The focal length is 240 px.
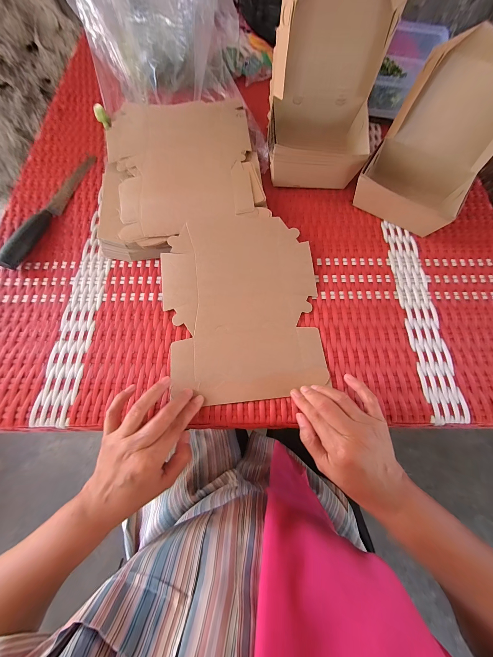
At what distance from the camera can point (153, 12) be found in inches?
16.52

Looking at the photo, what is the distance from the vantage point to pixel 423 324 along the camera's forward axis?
0.323 metres

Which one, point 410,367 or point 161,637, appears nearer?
point 161,637

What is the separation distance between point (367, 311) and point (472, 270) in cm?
17.9

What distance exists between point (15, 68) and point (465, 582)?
179.8cm

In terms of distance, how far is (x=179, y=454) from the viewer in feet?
0.848

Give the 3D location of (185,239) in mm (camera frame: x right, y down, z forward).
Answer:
(-88, -128, 340)

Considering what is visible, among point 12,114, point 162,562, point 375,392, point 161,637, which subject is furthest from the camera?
point 12,114

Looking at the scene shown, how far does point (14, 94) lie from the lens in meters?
0.976

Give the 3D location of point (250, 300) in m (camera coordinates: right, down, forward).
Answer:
(0.006, -0.039, 0.327)

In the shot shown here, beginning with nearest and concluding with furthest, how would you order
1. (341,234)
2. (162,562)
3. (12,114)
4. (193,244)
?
1. (162,562)
2. (193,244)
3. (341,234)
4. (12,114)

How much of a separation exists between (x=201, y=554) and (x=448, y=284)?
453 millimetres

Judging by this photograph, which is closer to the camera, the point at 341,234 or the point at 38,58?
the point at 341,234

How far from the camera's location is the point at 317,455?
252 millimetres

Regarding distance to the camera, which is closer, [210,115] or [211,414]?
[211,414]

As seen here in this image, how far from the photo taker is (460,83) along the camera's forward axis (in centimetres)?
29.3

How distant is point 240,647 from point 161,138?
60.8cm

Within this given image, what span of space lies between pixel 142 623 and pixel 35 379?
10.50 inches

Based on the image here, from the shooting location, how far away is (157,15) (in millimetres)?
424

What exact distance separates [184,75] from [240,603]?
0.797m

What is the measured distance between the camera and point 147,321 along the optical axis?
1.064 feet

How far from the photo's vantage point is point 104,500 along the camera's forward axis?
0.233 meters

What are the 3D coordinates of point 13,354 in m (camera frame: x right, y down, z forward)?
(-0.295, 0.033, 0.299)
